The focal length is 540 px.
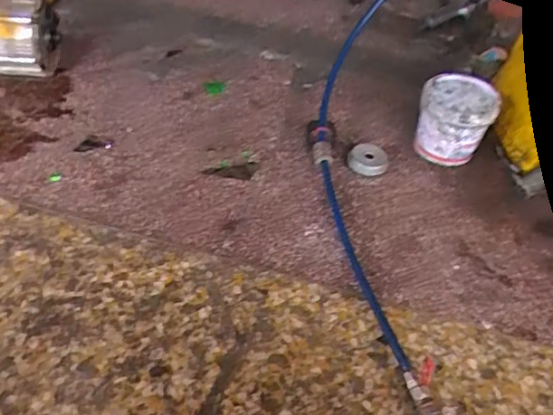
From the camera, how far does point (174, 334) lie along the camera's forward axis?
66.1cm

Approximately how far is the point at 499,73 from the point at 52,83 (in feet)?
2.720

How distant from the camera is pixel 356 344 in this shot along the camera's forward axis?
67.5 cm

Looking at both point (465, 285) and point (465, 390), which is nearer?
point (465, 390)

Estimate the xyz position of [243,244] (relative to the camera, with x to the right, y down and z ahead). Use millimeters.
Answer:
(-48, 53, 772)

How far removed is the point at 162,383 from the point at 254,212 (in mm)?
299

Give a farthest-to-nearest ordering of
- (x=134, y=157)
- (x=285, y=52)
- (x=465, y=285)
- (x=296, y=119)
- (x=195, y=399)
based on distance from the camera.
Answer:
(x=285, y=52) > (x=296, y=119) > (x=134, y=157) > (x=465, y=285) > (x=195, y=399)

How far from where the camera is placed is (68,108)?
0.974 m

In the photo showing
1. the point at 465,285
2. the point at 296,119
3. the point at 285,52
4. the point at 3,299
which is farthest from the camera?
the point at 285,52

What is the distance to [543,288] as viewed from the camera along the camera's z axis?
0.765 meters

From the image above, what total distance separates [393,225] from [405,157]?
0.588 feet

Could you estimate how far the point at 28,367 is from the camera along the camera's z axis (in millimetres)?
618

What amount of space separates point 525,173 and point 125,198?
0.664 metres

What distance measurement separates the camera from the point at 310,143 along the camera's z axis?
0.920 meters

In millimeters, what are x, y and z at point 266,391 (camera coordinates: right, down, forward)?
(-11, 211, 619)

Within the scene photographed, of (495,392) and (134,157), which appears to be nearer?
(495,392)

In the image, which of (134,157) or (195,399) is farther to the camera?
(134,157)

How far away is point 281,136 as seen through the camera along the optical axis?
968 millimetres

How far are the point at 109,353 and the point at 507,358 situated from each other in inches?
19.25

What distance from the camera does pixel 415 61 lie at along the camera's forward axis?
1156 mm

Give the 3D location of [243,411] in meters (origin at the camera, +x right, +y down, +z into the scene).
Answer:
(-0.037, 0.227, 0.601)

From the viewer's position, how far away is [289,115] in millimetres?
1012

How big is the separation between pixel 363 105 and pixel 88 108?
513 mm
